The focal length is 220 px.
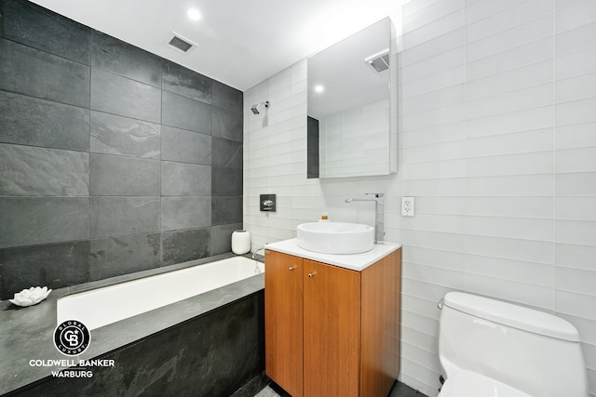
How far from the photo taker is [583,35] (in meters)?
1.00

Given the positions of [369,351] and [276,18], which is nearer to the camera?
[369,351]

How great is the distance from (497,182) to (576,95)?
47cm

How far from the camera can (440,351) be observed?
1.15 meters

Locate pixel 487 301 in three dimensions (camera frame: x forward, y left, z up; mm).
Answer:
(1132, -956, -521)

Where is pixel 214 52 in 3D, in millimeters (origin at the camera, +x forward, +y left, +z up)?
(1992, 740, 1298)

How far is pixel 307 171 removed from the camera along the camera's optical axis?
80.2 inches

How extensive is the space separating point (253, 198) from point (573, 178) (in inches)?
93.3

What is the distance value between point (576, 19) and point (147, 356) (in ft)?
8.32

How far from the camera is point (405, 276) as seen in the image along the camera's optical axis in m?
1.48

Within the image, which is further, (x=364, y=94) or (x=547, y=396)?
(x=364, y=94)

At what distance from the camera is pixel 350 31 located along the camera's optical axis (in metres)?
1.72

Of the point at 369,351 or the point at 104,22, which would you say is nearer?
the point at 369,351

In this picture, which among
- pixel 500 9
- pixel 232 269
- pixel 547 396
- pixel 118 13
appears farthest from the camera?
pixel 232 269

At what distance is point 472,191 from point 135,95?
2597mm

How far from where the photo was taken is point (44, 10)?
153cm

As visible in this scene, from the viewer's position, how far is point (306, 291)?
49.7 inches

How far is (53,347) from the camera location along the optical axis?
1012mm

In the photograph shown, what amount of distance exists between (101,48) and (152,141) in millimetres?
746

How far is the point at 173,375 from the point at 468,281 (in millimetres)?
1668

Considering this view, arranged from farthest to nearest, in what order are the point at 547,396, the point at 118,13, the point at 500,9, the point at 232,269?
the point at 232,269, the point at 118,13, the point at 500,9, the point at 547,396

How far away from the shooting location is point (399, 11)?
1.50 meters

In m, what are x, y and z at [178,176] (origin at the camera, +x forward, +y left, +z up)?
(2.18, 1.16, 0.22)
